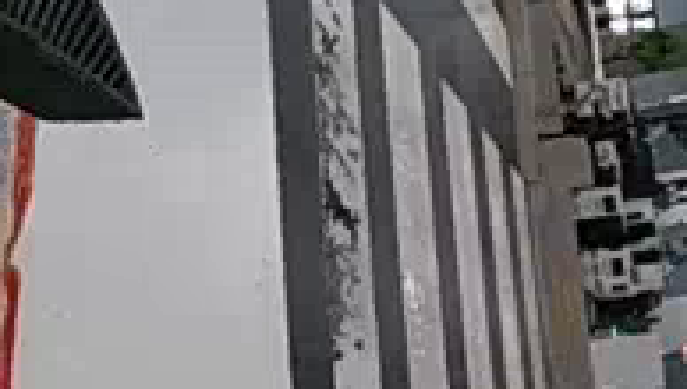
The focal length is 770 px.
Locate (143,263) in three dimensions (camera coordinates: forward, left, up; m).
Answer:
(0.479, 0.121, -0.043)

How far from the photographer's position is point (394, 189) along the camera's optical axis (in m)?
3.322

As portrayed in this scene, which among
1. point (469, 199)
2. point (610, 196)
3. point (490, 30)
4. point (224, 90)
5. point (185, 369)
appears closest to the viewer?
point (185, 369)

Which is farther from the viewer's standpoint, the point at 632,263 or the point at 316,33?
the point at 632,263

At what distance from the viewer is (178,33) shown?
565 millimetres

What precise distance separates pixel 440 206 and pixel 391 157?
700 mm

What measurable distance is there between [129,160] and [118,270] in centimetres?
7.1

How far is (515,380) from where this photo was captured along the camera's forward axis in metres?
4.978

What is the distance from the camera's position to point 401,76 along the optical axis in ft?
12.126

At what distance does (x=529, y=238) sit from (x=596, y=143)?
306.8 cm

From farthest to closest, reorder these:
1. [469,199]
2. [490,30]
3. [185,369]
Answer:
[490,30]
[469,199]
[185,369]

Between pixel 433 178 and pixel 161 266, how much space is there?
345.3 cm

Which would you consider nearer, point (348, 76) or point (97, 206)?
point (97, 206)

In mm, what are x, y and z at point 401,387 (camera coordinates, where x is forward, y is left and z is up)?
(3014, -235, -775)

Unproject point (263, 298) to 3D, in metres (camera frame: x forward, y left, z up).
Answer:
(0.603, 0.061, -0.083)

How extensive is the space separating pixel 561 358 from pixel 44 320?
266.05 inches

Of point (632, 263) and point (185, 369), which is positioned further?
point (632, 263)

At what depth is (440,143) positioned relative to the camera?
4.152 meters

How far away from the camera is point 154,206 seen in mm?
500

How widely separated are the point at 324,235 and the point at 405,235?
85.6 centimetres

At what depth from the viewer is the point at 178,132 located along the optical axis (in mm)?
541

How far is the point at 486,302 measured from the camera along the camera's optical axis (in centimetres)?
459.4

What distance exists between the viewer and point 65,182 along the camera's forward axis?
0.431 m
